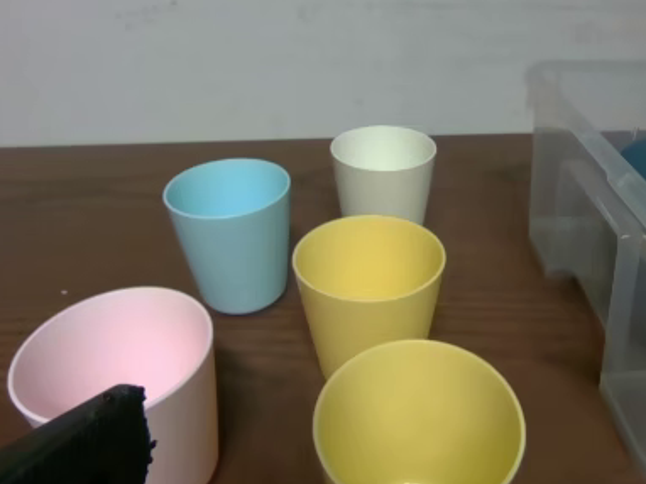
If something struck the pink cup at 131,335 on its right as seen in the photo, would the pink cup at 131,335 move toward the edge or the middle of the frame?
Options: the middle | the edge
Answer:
the edge
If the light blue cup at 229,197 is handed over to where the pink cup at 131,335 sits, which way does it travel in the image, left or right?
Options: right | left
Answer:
left
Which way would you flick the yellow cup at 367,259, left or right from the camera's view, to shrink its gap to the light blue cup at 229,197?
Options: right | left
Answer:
left
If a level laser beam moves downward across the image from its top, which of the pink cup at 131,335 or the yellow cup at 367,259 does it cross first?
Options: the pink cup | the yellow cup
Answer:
the yellow cup
